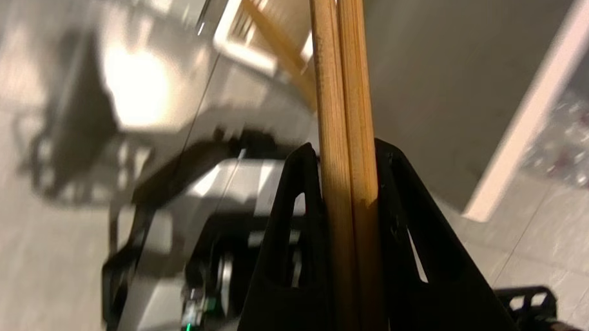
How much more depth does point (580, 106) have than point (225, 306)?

Looks like 26.2 cm.

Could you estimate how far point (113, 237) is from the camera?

The depth is 93.0 cm.

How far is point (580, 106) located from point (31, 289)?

Straight line: 141.2 cm.

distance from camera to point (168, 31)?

Around 84.2 cm.

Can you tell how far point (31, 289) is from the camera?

Somewhere near 90.6 cm.

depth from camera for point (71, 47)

Maybe 80.3 cm.

